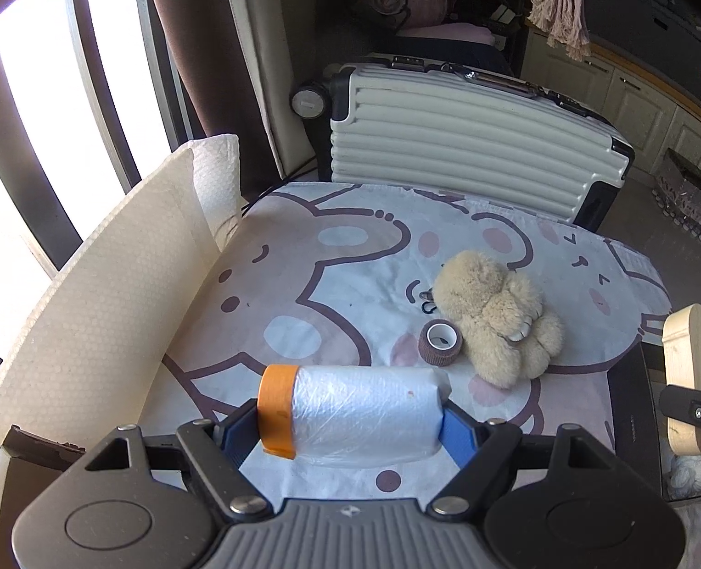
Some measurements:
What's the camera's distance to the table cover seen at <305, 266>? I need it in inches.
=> 16.6 in
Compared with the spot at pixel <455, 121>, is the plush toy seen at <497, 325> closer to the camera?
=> yep
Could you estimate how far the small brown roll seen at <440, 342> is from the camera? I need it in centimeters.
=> 33.1 cm
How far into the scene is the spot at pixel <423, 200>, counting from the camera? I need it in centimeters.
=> 49.5 cm
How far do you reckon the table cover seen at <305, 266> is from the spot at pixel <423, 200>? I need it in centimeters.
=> 20.9 cm
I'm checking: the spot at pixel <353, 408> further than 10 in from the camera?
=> nope
